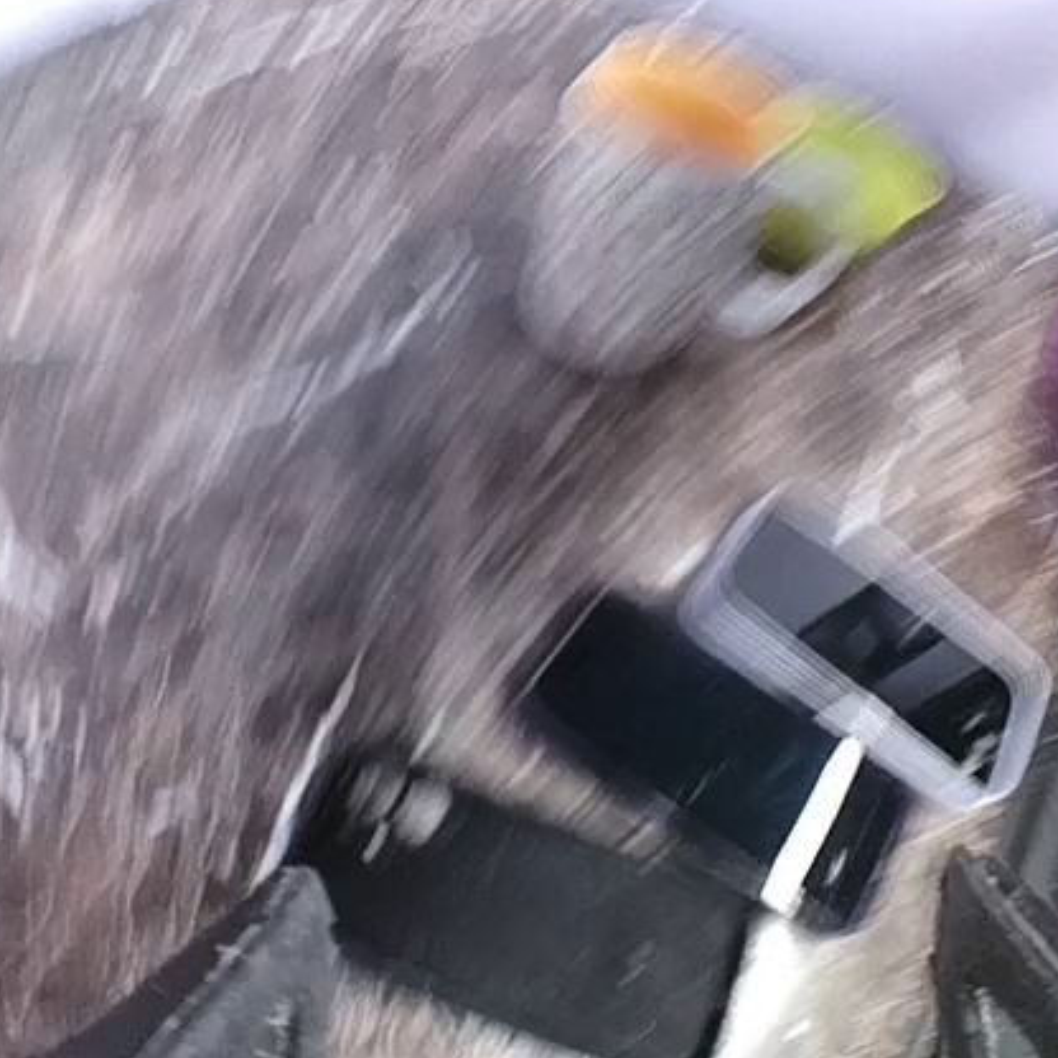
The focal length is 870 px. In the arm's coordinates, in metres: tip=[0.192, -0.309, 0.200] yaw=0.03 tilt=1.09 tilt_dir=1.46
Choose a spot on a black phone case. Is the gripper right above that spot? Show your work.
Black phone case: pixel (588, 947)
Where the gripper would land: (472, 981)
Offset right in the picture ≈ 0.036 m
Offset up in the picture ≈ 0.014 m
Picture right, in the arm's axes = (cos(yaw), sin(yaw)) = (cos(0.03), sin(0.03)) = (1.000, 0.030)
Picture up, in the arm's axes = (-sin(yaw), cos(yaw)) = (-0.030, 1.000)
Move = offset right · picture right + offset up · picture up = 0.036 · (1.000, 0.030) + 0.014 · (-0.030, 1.000) = (0.036, 0.015) m
Goal = tip + move = (0.192, -0.309) + (0.036, 0.015) = (0.228, -0.294) m
Length of the move = √(0.036² + 0.015²) = 0.039 m
Lined up (within 0.02 m)? 0.039 ≥ 0.02, so no
